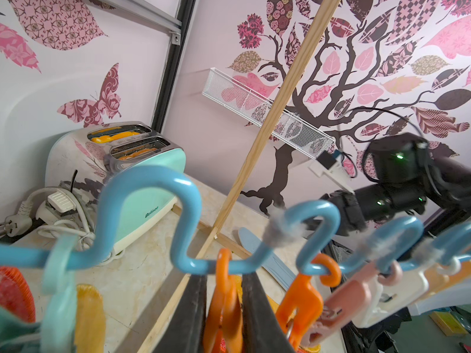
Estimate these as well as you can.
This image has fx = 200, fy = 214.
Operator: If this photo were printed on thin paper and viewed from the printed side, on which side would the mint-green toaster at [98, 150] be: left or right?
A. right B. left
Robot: B.
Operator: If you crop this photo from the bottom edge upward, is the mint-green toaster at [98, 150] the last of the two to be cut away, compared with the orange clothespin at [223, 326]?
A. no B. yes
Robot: B.
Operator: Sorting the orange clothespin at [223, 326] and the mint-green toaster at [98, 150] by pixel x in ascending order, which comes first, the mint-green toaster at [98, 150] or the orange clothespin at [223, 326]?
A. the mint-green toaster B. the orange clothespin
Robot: A.
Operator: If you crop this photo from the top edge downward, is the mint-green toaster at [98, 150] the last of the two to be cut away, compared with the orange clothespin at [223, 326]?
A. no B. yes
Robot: A.
